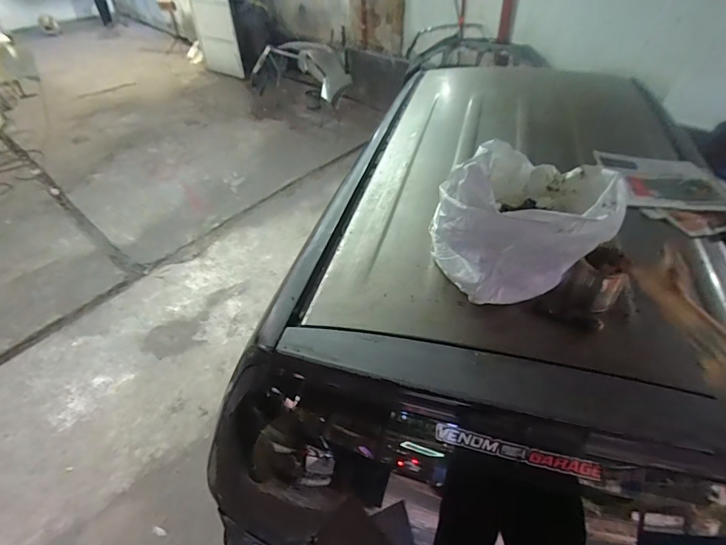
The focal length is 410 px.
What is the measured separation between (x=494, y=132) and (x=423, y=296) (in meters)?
1.16

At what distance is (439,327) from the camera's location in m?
0.88

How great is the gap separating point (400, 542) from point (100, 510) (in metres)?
2.56

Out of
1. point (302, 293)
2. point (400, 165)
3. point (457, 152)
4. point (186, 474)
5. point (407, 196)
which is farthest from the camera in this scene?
point (186, 474)

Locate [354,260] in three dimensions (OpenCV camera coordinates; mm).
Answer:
(-23, -32, 1061)

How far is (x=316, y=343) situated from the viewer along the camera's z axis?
34.44 inches

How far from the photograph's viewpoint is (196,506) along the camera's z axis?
7.173 feet

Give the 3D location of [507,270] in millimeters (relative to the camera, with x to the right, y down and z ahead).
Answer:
(290, -5, 823)

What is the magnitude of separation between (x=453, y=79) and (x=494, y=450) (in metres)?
2.07

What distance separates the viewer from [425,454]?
1386 mm

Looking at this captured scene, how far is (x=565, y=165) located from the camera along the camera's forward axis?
2.25 metres

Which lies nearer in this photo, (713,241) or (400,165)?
(713,241)

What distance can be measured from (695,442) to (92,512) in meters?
2.75

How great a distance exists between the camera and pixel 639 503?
45.40 inches

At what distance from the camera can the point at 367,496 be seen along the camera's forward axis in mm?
1298

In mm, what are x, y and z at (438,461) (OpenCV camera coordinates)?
(237, 593, 1280)

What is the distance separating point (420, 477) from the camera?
48.24 inches

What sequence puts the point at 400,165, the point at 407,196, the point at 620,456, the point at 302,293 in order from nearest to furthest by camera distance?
the point at 620,456 → the point at 302,293 → the point at 407,196 → the point at 400,165

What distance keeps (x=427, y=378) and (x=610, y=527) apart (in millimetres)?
772

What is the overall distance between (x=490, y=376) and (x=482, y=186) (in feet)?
1.23

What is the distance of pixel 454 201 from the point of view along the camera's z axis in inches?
34.08

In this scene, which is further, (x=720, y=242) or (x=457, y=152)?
(x=457, y=152)

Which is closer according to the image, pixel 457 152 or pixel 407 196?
pixel 407 196
